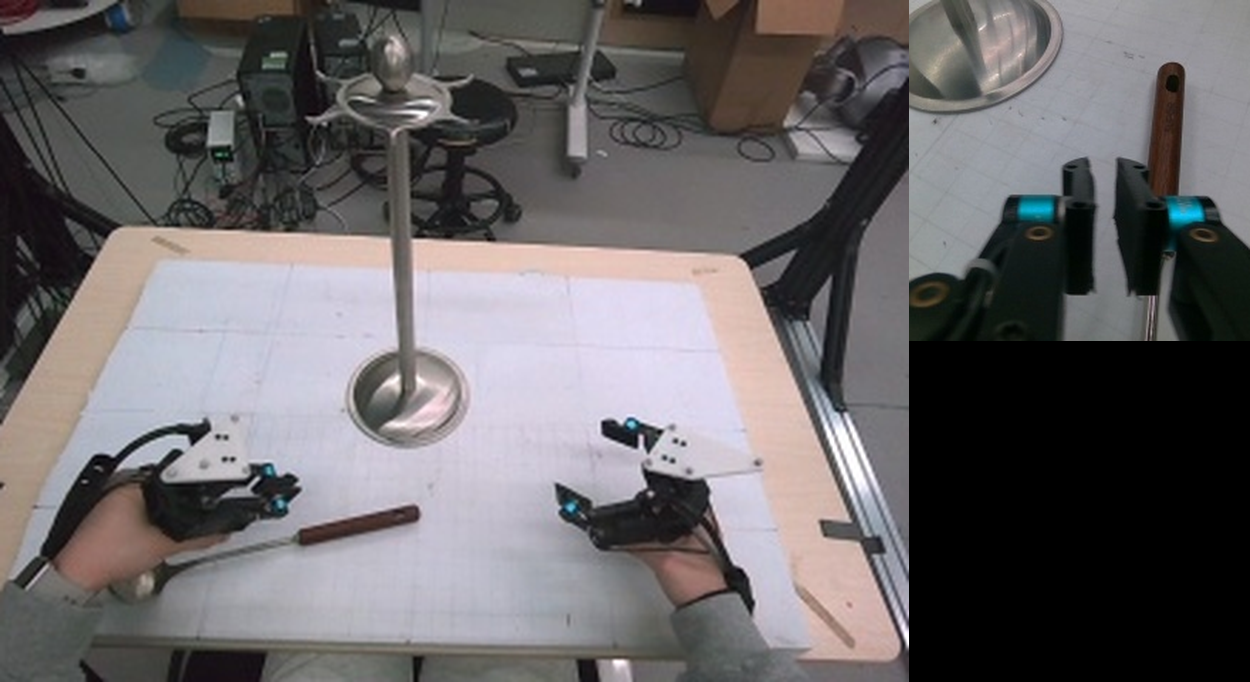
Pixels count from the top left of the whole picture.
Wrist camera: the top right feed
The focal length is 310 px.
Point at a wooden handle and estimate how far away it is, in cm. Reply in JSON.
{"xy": [1168, 128], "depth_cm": 18.0}
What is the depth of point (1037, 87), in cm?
22.0
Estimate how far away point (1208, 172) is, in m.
0.177
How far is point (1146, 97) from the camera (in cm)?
20.7
